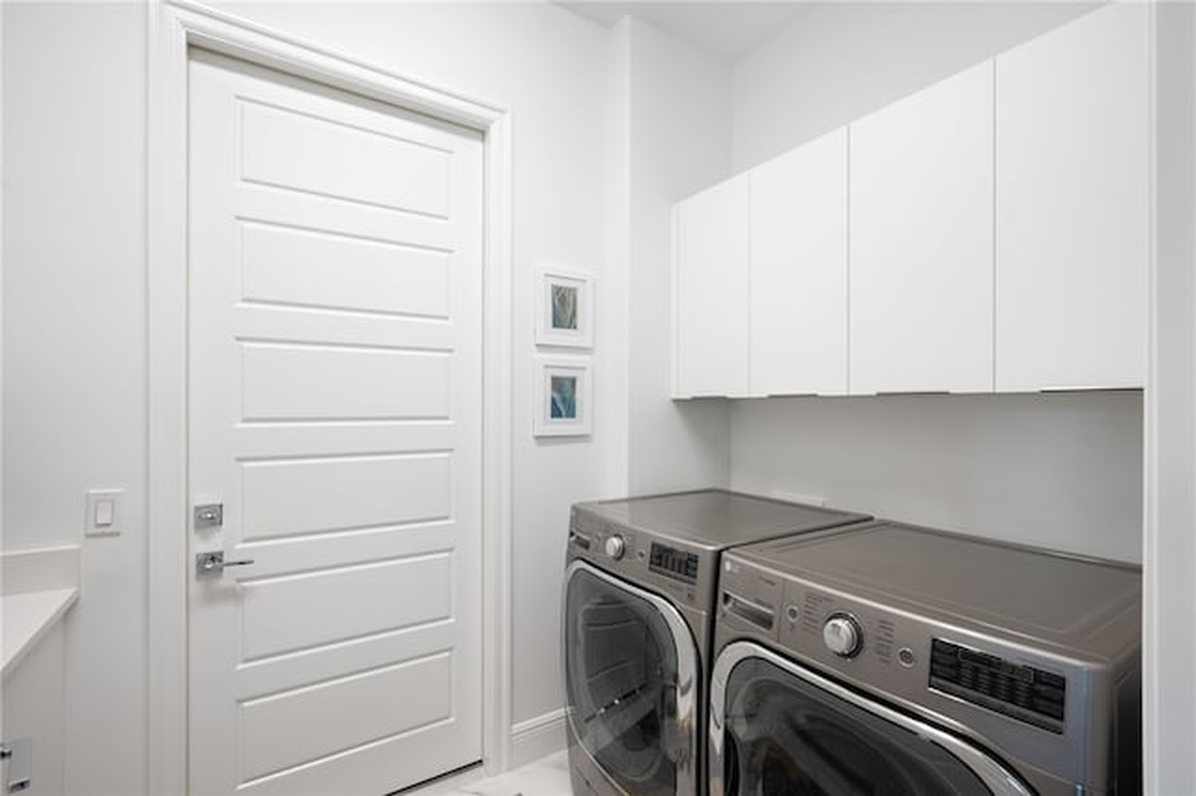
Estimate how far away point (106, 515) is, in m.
1.408
